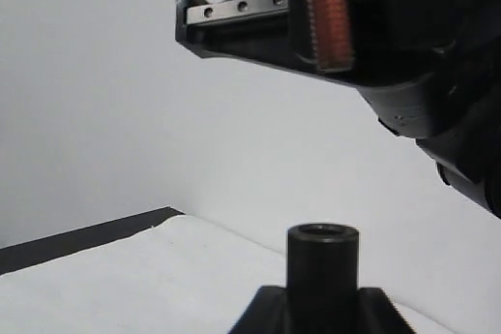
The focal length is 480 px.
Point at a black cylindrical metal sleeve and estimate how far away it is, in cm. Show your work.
Location: (322, 264)
Endpoints: (287, 301), (357, 301)
Apparent size = 357 − 287 = 70 px
Physical size ≈ 1.6 cm
Distance from the camera = focal length × physical size ÷ apparent size = 480 × 1.6 ÷ 70 = 11.0 cm
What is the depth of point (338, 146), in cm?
74.7
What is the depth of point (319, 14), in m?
0.11
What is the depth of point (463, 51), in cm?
16.2
